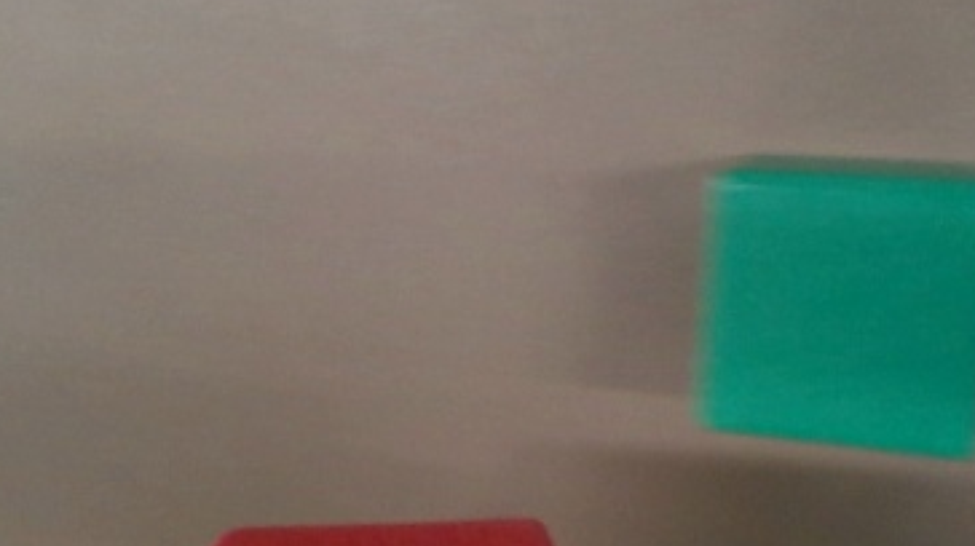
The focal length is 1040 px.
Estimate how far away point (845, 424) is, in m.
0.18
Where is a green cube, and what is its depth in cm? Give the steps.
Location: (861, 277)
Endpoints: (839, 442), (868, 165)
Apparent span = sqrt((868 - 839)^2 + (442 - 165)^2) = 279 px
Real span ≈ 4.9 cm
Distance from the camera = focal length * real span / apparent span = 1040 * 4.9 / 279 = 18.3 cm
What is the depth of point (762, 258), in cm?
18.2
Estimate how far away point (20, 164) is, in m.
0.29
